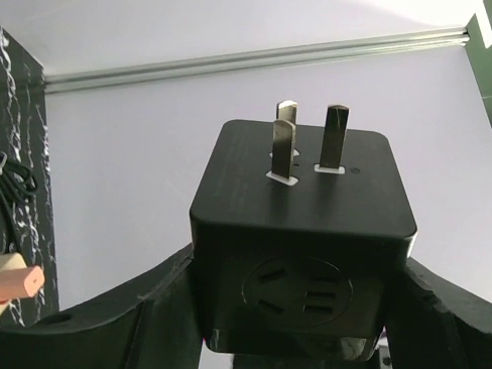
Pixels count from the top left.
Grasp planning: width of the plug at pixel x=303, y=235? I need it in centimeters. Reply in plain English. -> The span of the plug at pixel x=303, y=235 from edge to edge is 5.8 centimetres.
